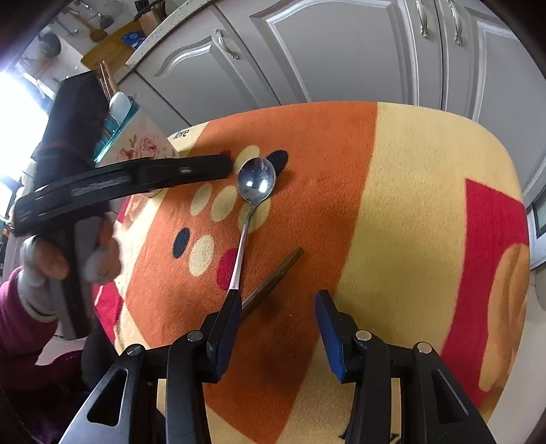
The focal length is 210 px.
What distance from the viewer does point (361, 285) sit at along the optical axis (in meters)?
0.12

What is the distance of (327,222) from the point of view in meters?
0.15

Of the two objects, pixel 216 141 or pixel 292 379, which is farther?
pixel 216 141

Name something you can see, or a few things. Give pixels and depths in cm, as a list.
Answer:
- spoon (254, 184): 17.6 cm
- brown utensil (273, 280): 15.0 cm
- cloth (409, 205): 12.6 cm
- floral-patterned holder (143, 143): 21.9 cm

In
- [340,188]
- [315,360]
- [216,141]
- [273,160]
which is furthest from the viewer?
[216,141]

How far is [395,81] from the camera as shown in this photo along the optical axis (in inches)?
11.93

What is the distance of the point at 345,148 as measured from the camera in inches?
6.54

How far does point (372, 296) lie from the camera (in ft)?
0.39

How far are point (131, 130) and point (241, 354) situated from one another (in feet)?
0.92

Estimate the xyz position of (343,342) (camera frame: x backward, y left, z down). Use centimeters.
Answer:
(-7.4, -2.7, 4.0)

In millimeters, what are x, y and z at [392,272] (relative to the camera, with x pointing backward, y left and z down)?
(-117, -74, 19)

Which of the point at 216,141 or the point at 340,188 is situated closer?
the point at 340,188

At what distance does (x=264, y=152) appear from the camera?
0.682 feet

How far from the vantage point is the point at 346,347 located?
0.235 ft

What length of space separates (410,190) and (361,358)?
0.404ft

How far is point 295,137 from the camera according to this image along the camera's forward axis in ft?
0.65

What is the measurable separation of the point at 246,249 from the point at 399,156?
0.15 m

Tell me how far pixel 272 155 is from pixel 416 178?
13.7 centimetres
